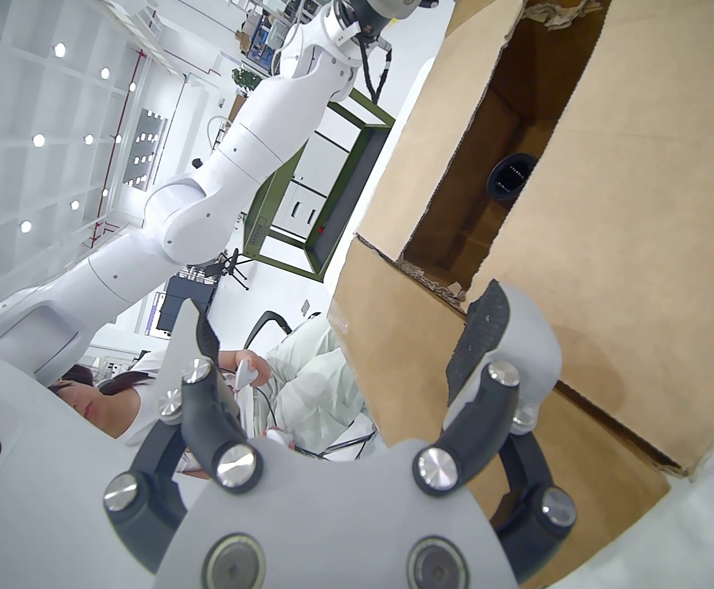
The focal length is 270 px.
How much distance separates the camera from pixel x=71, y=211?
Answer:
498.3 cm
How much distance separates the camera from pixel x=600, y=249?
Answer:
11.2 cm
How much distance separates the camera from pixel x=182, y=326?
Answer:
10.1 cm
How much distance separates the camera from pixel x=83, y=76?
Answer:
402.3 cm
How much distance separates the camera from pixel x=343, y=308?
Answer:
30.9 cm
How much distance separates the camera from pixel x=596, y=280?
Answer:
11.1 cm
